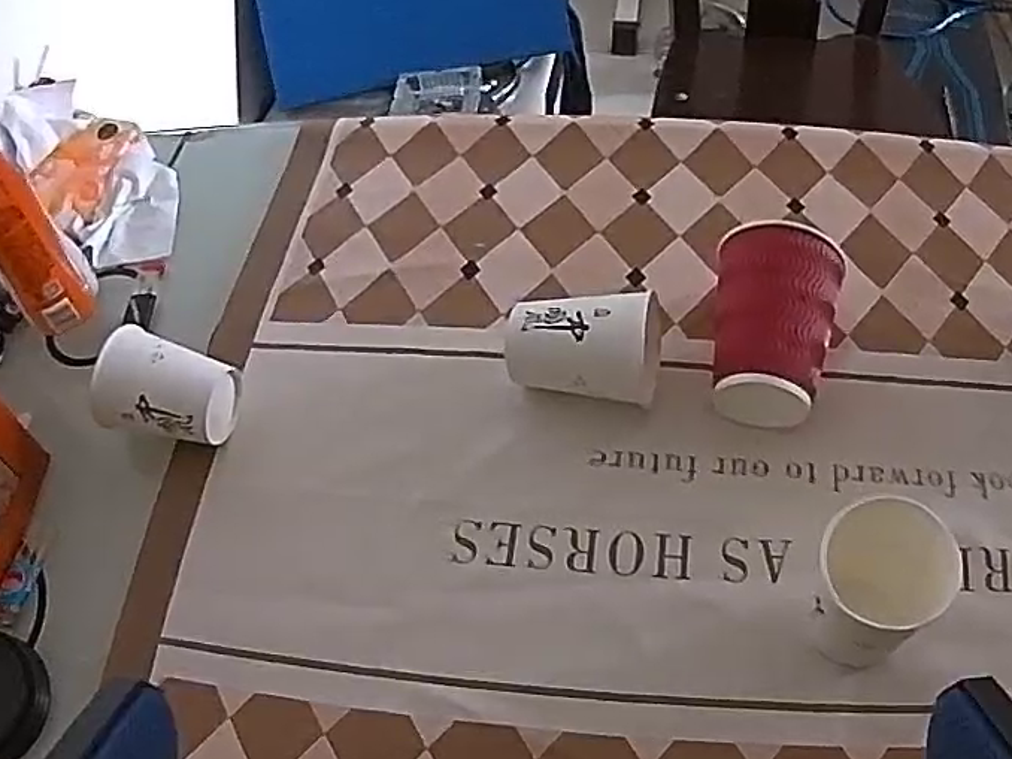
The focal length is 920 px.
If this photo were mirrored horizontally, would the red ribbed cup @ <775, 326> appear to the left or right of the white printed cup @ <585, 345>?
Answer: Left.
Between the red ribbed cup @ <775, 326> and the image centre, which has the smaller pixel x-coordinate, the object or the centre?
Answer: The centre.
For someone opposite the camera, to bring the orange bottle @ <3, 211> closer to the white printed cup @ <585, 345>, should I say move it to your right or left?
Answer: Left.
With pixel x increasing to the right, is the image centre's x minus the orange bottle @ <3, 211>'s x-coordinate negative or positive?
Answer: Positive.
